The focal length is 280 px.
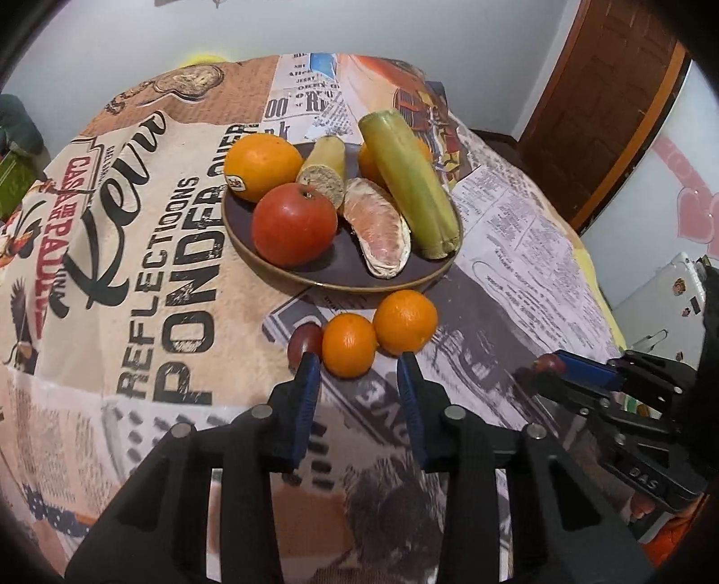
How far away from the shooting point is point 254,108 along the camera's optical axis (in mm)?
311

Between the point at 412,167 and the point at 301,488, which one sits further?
the point at 412,167

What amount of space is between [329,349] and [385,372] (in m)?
0.039

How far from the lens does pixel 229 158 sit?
16.8cm

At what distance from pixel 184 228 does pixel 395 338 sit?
178 millimetres

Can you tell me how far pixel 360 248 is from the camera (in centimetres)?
19.8

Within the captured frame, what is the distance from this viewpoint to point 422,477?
118 millimetres

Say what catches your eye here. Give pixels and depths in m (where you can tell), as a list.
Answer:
- printed newspaper-pattern cloth (134, 269): 0.157 m
- dark red grape (305, 342): 0.146 m
- pomelo segment (379, 233): 0.182 m
- red apple (294, 225): 0.137 m
- wooden door (598, 112)
- dark plate (314, 273): 0.164 m

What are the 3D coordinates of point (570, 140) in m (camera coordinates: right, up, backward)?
(1.431, 1.010, -1.256)

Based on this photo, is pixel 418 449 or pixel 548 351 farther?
pixel 548 351

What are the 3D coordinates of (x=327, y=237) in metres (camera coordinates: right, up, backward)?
(-0.018, 0.029, -0.152)

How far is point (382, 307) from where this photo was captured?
15.2 centimetres

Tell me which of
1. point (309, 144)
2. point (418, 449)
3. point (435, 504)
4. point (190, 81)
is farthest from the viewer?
point (190, 81)

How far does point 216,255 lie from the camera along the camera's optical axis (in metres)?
0.173

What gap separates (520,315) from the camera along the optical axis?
19.7 centimetres

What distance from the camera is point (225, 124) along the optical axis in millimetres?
282

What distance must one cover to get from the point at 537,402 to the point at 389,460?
0.396ft

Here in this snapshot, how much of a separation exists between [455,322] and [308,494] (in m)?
0.142
